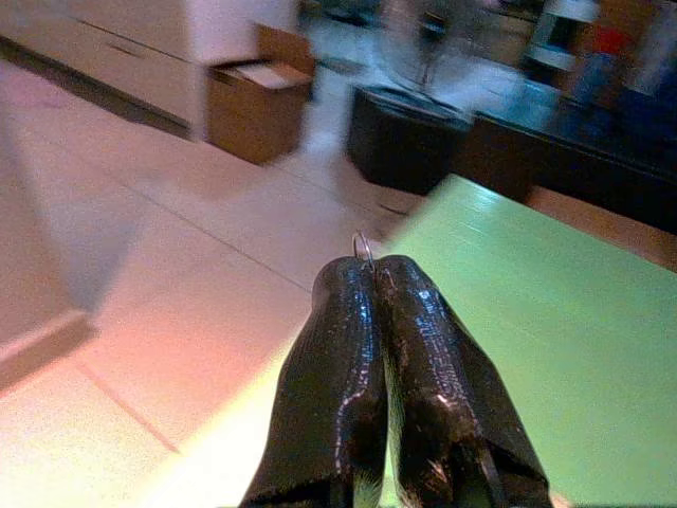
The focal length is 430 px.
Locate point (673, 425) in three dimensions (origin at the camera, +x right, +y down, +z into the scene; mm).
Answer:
(299, 156, 381)

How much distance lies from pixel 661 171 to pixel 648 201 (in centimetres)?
6.4

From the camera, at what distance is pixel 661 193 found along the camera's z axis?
82.3 centimetres

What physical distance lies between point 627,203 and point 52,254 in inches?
45.20

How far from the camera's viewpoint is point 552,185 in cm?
90.7

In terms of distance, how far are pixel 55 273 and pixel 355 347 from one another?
97.3 centimetres

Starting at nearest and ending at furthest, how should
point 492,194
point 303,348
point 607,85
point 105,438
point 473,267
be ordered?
1. point 303,348
2. point 473,267
3. point 492,194
4. point 105,438
5. point 607,85

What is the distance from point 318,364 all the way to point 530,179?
3.189 feet

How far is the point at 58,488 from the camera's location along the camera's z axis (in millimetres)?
724

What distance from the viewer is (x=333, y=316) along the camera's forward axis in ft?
0.235

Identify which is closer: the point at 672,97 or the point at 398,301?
the point at 398,301

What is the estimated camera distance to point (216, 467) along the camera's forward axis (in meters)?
0.288

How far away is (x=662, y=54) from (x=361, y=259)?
1.117 m

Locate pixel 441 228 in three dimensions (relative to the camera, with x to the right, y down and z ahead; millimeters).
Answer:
(134, -29, 554)

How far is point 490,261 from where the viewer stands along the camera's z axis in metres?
0.519

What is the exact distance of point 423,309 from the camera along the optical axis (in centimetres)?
7.3

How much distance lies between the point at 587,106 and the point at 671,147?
8.62 inches

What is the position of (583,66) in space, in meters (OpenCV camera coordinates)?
(0.604, -0.454, 1.043)

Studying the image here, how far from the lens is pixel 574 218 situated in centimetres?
84.3

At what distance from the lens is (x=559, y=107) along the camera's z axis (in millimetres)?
1050

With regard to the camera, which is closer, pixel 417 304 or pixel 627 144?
pixel 417 304

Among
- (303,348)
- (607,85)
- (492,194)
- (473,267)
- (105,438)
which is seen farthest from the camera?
(607,85)

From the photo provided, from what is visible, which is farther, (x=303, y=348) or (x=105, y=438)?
(x=105, y=438)
